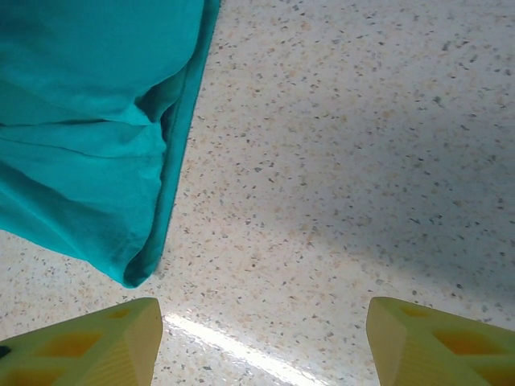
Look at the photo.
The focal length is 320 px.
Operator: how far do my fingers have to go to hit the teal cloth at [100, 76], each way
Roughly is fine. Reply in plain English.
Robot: 13 cm to the left, 5 cm up and 19 cm forward to reach the teal cloth at [100, 76].
